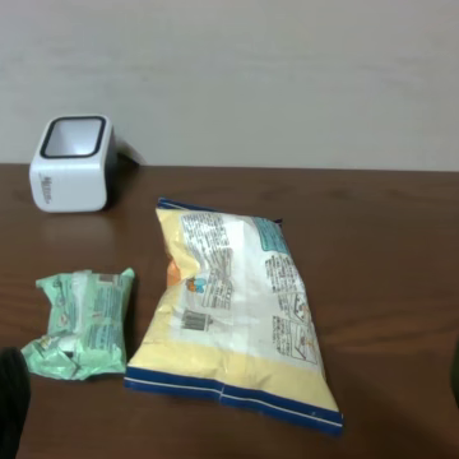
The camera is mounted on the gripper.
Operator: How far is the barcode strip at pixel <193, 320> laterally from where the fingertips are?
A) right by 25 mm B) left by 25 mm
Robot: B)
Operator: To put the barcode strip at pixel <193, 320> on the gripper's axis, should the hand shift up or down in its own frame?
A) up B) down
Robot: B)
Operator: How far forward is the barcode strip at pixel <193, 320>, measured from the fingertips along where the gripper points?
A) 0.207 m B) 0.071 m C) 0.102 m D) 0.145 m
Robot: D)
